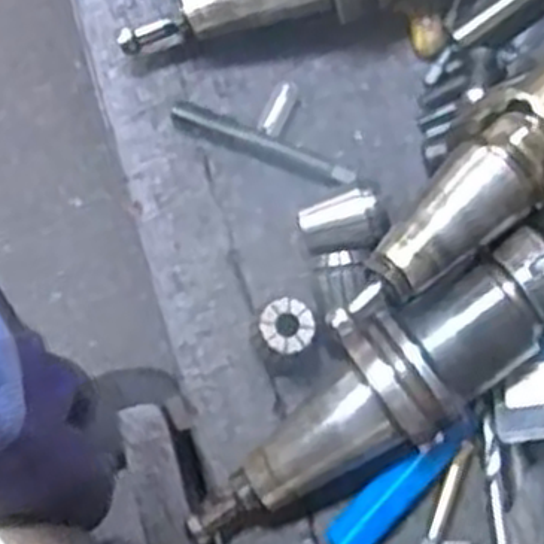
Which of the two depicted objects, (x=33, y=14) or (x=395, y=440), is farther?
(x=33, y=14)

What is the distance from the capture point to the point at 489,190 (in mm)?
445

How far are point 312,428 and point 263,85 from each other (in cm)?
17.3

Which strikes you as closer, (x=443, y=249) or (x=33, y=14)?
(x=443, y=249)

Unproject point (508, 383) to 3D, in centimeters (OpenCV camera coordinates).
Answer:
(10.5, 5.0, 47.6)

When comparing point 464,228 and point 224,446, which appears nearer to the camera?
point 464,228

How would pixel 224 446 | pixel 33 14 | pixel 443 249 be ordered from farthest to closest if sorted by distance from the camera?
pixel 33 14, pixel 224 446, pixel 443 249

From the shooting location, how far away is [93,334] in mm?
1319

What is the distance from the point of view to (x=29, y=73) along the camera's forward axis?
1356 mm

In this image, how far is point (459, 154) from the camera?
0.450 metres

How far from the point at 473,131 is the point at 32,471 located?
0.232m

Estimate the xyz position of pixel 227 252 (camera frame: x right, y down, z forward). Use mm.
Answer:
(-21, -9, 512)

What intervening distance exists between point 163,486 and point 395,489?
0.126 m

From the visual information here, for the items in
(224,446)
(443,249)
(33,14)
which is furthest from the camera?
(33,14)

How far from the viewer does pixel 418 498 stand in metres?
0.487

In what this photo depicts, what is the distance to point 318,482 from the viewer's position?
46.6cm

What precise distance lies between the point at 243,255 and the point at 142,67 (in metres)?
0.105

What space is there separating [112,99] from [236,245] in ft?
0.305

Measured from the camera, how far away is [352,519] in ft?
1.561

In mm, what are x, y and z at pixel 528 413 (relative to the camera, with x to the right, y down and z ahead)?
(112, 62, 468)

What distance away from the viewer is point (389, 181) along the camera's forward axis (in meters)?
0.517

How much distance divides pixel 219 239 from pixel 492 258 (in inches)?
5.21

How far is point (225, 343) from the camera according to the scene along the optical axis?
1.646 feet
